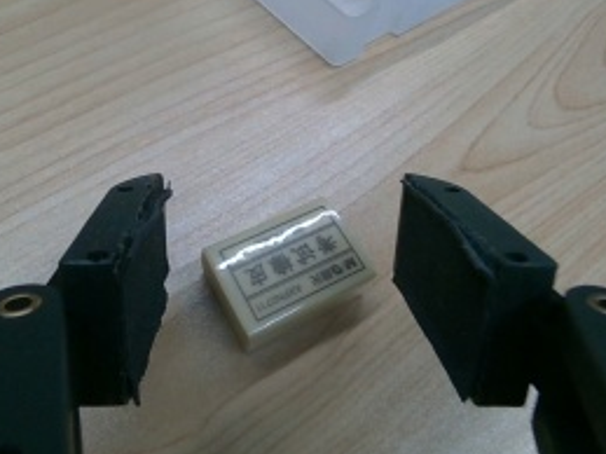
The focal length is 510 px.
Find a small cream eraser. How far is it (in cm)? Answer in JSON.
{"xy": [284, 270], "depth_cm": 10.9}
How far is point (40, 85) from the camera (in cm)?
15.0
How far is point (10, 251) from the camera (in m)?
0.12
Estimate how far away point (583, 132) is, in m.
0.15
